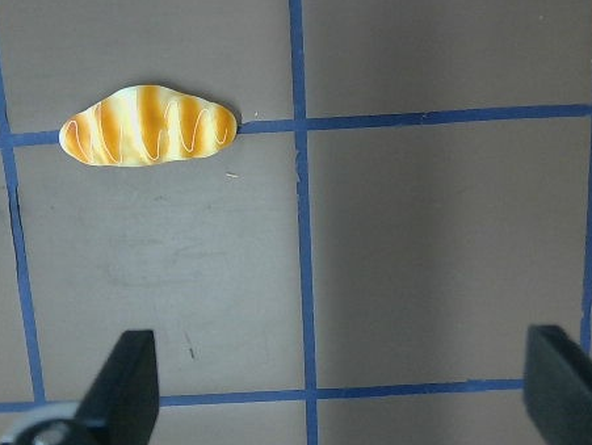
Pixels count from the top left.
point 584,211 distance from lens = 50.5 centimetres
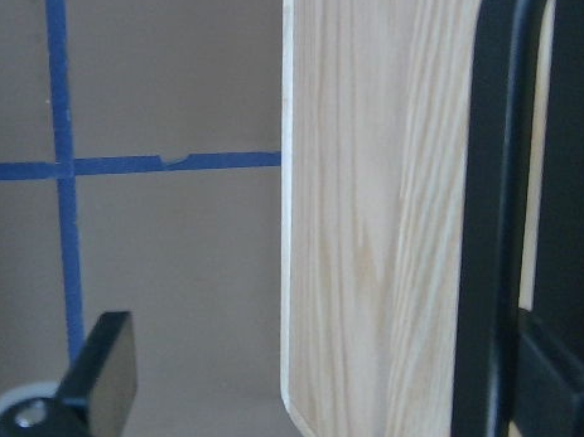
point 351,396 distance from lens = 30.8 centimetres
